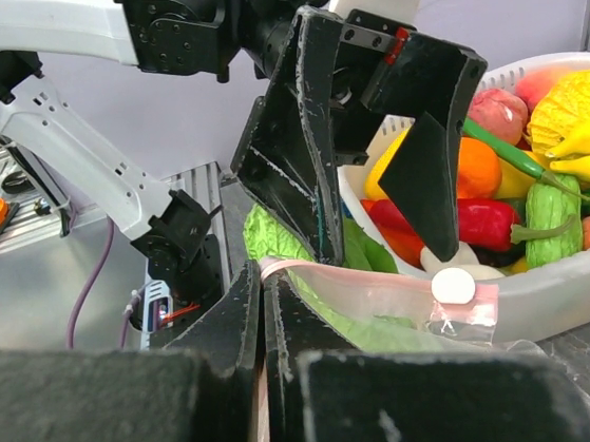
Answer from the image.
Range to the spot at pixel (x=541, y=325), in centimeters? A rough figure will do. Write numbers in words.
forty-two centimetres
Hey, which is nearer the camera, the spot at pixel (x=195, y=310) or the spot at pixel (x=84, y=280)?
the spot at pixel (x=195, y=310)
What's the distance from my viewpoint to the spot at pixel (x=13, y=190), in centimeters? A rough figure will do. Write numbers in words.
ninety-six centimetres
How far off is the spot at pixel (x=195, y=114) from whoever took this picture, in centimeters? A rough figure will do. Write numbers in words.
eighty centimetres
Based on this photo, what's the distance between the spot at pixel (x=541, y=325) and the spot at pixel (x=195, y=310), in centimeters? A rough figure will do. Write numbers in words.
thirty-nine centimetres
For my depth test, please say which of the spot at pixel (x=127, y=160) and the spot at pixel (x=547, y=289) is the farther object.
the spot at pixel (x=127, y=160)
